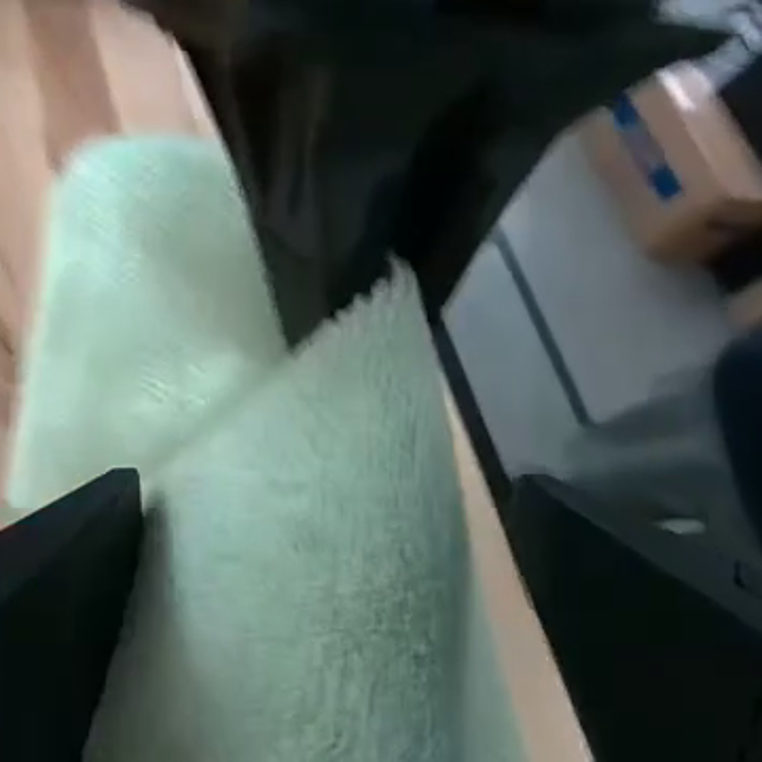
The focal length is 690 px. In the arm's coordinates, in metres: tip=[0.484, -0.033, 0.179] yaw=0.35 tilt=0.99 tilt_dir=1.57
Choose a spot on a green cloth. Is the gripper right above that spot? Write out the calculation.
Green cloth: pixel (297, 553)
Going straight down, the gripper lands at: (344, 507)
Offset right in the image ≈ -0.009 m
Offset up in the image ≈ -0.010 m
Image right, in the arm's axes = (cos(yaw), sin(yaw)) = (cos(0.35), sin(0.35)) = (0.939, 0.343)
Image up, in the arm's axes = (-sin(yaw), cos(yaw)) = (-0.343, 0.939)
Move = offset right * image right + offset up * image up = -0.009 * (0.939, 0.343) + (-0.010) * (-0.343, 0.939) = (-0.005, -0.012) m
Target = tip + move = (0.484, -0.033) + (-0.005, -0.012) = (0.479, -0.045) m
Length of the move = sqrt((-0.005)^2 + (-0.012)^2) = 0.013 m
Lined up (within 0.02 m)? 0.013 < 0.02, so yes
